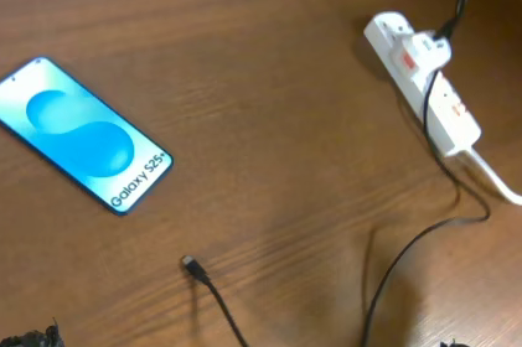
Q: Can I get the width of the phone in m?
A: about 0.073m
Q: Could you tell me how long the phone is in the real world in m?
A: about 0.160m
